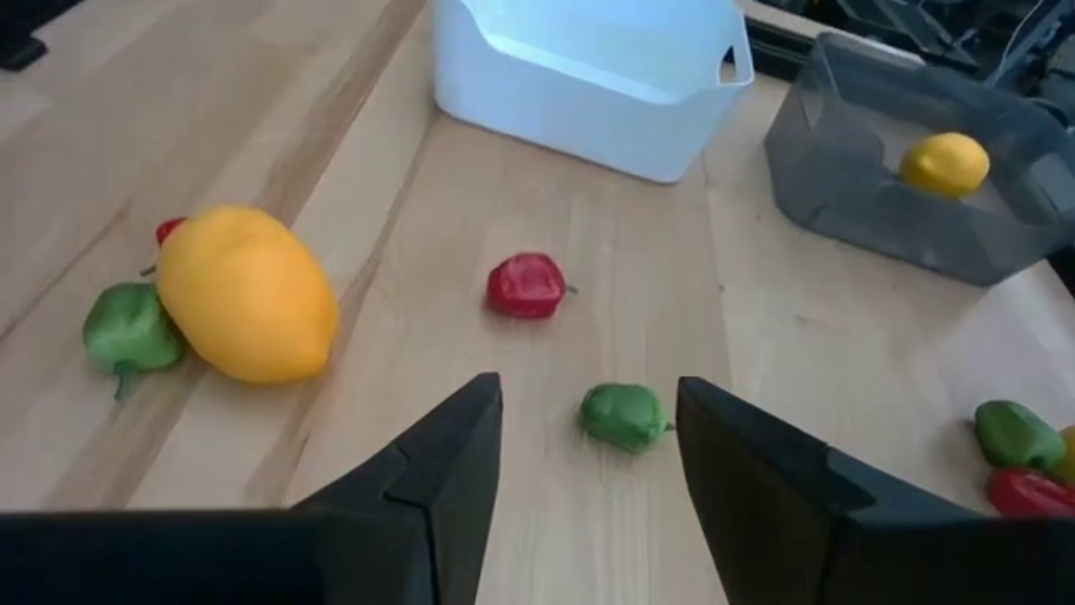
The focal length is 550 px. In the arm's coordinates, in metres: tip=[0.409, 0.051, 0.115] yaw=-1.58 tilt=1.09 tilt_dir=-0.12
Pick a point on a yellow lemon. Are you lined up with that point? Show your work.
Yellow lemon: at (247, 299)
Going straight down, the gripper lands at: (499, 574)
Gap right in the image ≈ -0.100 m
Gap up in the image ≈ 0.067 m
Image right, in the arm's axes = (cos(yaw), sin(yaw)) = (cos(-1.58), sin(-1.58)) = (-0.009, -1.000)
Image up, in the arm's axes = (-sin(yaw), cos(yaw)) = (1.000, -0.009)
Move = gap right · image right + gap up · image up = -0.100 · (-0.009, -1.000) + 0.067 · (1.000, -0.009) = (0.068, 0.099) m
New position = tip + move = (0.409, 0.051) + (0.068, 0.099) = (0.477, 0.150) m
Distance to move = √(0.068² + 0.099²) = 0.120 m
Lined up (within 0.02 m)? 0.120 ≥ 0.02, so no
